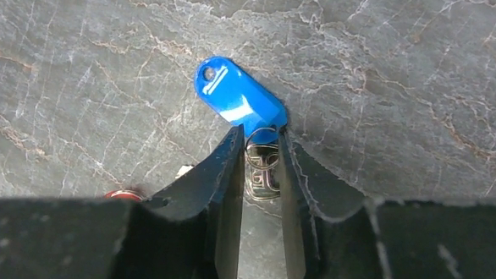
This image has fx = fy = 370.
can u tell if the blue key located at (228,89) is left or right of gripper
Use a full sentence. Relative to my fingers, the blue key located at (228,89) is on my left.
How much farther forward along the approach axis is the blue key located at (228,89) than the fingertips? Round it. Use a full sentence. The fingertips would draw level with the blue key located at (228,89) after a forward move of 2 cm.
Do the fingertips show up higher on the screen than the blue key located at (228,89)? No.
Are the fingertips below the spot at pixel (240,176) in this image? No.
